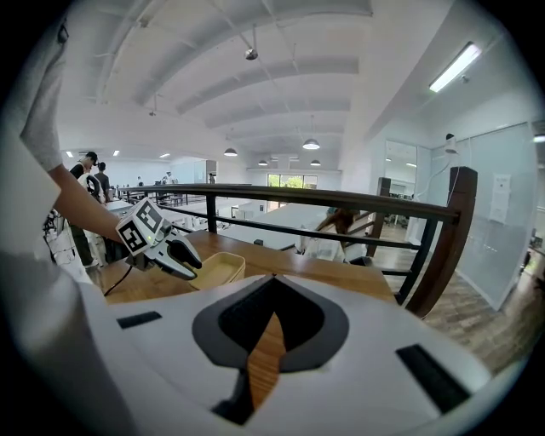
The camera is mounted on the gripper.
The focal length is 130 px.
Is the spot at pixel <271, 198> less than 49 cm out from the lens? no
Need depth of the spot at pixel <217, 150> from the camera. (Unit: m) approximately 5.531 m
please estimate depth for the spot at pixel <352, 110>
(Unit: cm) approximately 291.3 cm
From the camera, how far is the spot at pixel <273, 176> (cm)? approximately 638.0 cm
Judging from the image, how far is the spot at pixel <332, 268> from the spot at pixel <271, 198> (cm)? approximately 45.4 cm
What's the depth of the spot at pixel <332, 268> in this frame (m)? approximately 0.456 m
